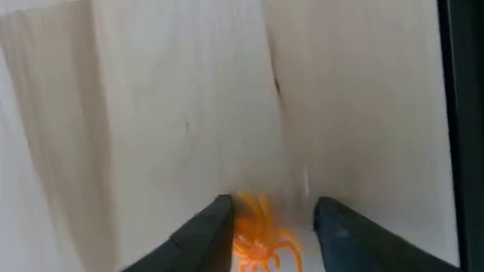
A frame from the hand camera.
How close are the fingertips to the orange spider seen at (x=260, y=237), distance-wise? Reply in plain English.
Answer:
From the fingertips, the distance to the orange spider seen at (x=260, y=237) comes to 10 mm.
